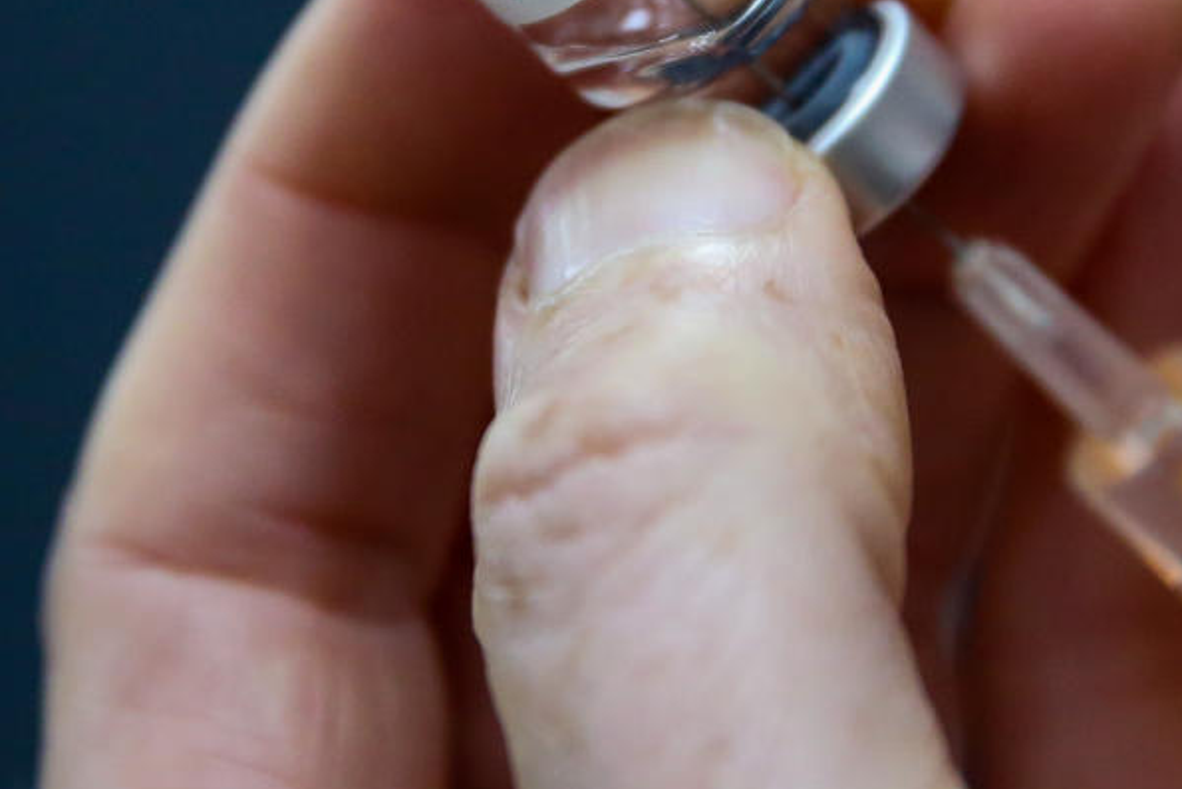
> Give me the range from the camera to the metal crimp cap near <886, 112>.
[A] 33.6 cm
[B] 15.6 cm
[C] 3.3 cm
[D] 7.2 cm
B
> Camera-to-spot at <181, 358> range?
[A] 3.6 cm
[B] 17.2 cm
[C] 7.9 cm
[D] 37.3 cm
B
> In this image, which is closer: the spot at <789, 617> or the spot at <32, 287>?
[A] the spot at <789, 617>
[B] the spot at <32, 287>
A
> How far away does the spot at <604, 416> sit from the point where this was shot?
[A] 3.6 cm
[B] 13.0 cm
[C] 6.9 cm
B
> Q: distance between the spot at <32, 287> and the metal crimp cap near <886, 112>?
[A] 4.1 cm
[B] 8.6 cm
B
